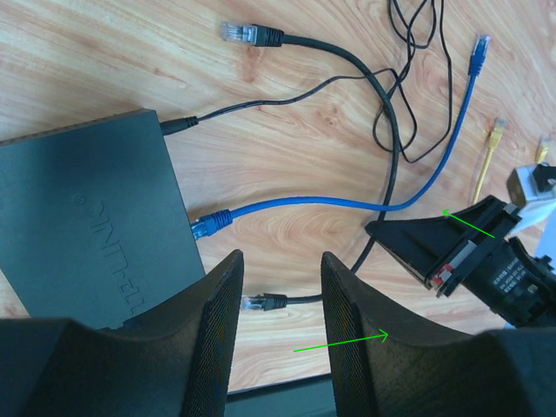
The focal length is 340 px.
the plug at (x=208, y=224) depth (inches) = 9.5
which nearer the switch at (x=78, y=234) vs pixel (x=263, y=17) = switch at (x=78, y=234)
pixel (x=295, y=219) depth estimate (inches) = 12.1
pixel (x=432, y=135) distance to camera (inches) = 15.5
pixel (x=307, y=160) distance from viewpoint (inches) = 11.7
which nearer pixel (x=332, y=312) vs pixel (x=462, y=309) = pixel (x=332, y=312)
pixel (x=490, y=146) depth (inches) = 18.2
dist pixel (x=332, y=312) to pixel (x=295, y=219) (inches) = 7.9
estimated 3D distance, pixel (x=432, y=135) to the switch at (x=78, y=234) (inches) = 14.5
